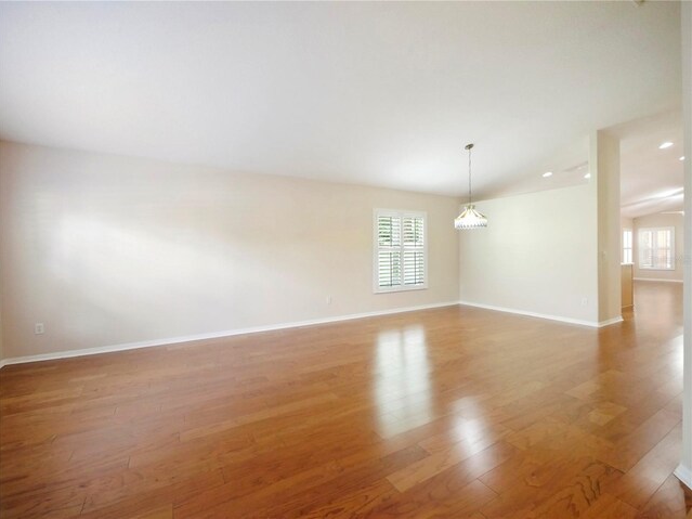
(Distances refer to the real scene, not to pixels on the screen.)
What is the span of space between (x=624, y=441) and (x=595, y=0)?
11.1 ft

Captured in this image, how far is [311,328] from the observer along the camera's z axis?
4.84 meters

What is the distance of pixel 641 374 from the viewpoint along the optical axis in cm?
284

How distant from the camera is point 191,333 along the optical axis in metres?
4.25

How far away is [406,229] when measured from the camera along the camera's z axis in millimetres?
6225

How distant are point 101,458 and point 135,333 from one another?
2.52 meters

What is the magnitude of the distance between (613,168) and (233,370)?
6534 mm

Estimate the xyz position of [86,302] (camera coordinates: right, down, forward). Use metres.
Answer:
(-3.28, 0.55, 3.65)

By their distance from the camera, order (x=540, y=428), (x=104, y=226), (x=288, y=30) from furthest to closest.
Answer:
(x=104, y=226)
(x=288, y=30)
(x=540, y=428)

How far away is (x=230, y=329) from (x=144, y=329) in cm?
111

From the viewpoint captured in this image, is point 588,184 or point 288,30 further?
point 588,184

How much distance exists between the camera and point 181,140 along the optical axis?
11.9ft

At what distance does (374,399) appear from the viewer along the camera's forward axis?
2467mm

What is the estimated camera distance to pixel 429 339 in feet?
13.6

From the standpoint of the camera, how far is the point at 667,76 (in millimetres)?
3323

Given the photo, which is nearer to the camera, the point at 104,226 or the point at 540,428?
the point at 540,428

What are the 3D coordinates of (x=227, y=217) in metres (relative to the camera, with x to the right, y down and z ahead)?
(-1.82, -0.65, 4.48)

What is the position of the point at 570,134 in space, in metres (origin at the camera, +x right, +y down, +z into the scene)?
(3.52, -1.96, 4.57)

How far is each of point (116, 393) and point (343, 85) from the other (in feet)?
12.1

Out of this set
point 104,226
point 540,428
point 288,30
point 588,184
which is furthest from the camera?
point 588,184

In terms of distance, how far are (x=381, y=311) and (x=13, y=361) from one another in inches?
205

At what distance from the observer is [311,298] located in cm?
516

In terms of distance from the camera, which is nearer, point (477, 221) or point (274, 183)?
point (477, 221)
